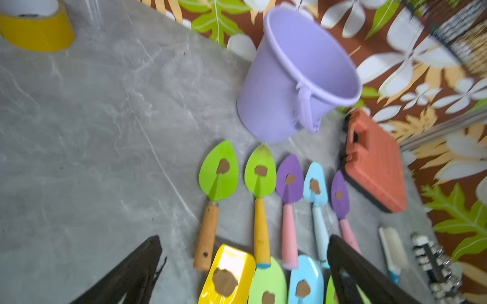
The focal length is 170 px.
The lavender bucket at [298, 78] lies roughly twenty-one centimetres from the fingertips.
